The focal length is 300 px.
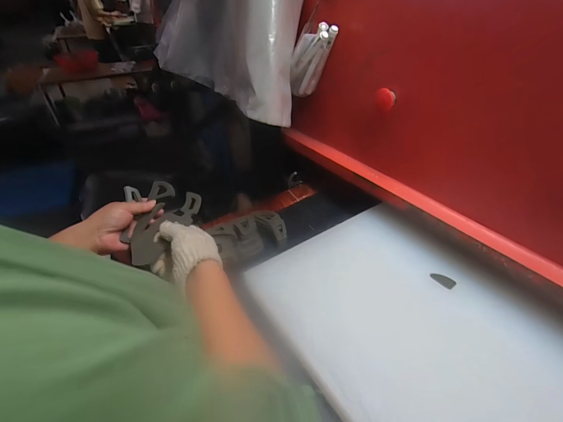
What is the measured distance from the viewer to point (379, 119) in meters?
0.590

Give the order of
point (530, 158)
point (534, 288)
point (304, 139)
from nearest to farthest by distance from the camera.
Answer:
point (534, 288)
point (530, 158)
point (304, 139)

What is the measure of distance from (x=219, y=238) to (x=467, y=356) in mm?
454

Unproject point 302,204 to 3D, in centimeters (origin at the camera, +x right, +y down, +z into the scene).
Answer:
(5.2, -1.7, 73.6)

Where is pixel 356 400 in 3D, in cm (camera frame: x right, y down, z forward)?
(12.5, 31.6, 49.7)

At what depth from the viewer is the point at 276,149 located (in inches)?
33.43

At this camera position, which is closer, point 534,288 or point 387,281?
point 534,288

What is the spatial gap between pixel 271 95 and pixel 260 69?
0.048 meters

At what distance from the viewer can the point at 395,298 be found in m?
0.524

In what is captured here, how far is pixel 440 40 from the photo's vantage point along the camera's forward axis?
1.533 feet

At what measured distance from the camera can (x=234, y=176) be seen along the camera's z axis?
1.953 metres

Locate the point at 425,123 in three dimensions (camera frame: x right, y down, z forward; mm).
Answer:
(268, -164, 560)

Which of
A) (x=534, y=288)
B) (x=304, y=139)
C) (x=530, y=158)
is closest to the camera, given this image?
(x=534, y=288)

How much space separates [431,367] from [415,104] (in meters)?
0.447

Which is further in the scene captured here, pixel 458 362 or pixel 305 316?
pixel 305 316

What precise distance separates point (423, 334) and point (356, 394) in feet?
0.494

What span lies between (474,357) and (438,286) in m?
0.108

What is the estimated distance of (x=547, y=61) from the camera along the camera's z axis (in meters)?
0.388

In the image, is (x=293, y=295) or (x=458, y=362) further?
(x=293, y=295)

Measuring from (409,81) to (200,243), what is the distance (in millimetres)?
451

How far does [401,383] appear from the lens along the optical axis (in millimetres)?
486

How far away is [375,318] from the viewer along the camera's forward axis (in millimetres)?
533

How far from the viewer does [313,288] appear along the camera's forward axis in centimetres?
57.0
